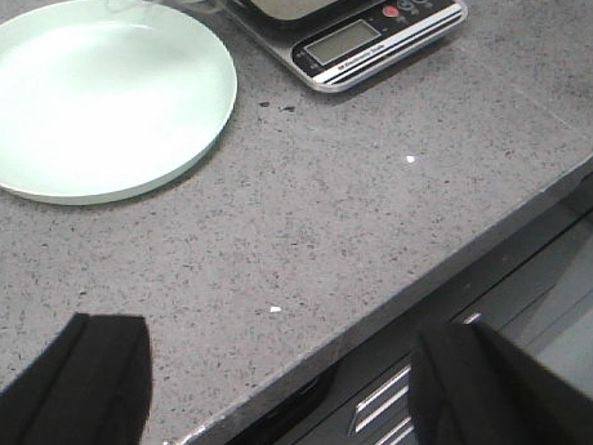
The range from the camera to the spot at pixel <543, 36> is 19.1 in.
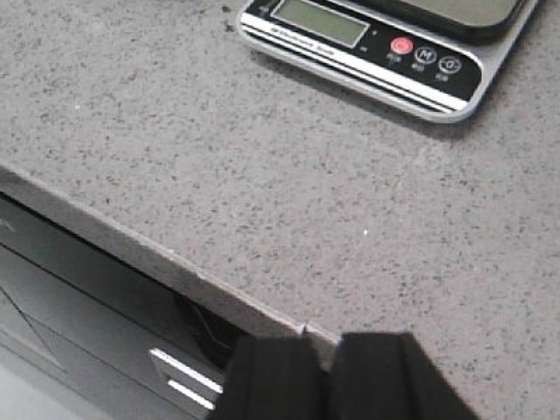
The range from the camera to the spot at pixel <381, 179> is 14.2 in.
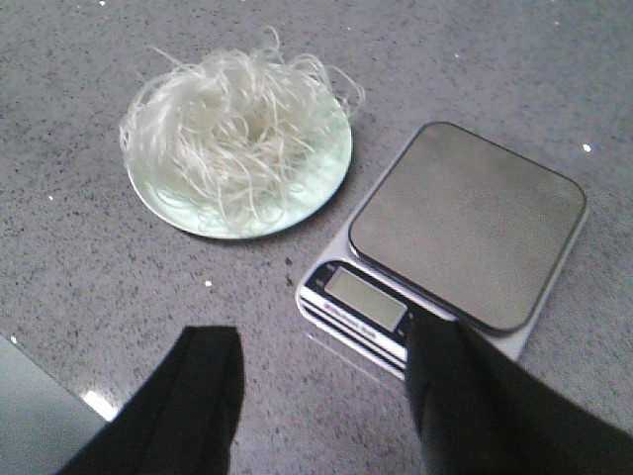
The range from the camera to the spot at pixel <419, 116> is 17.3 in.
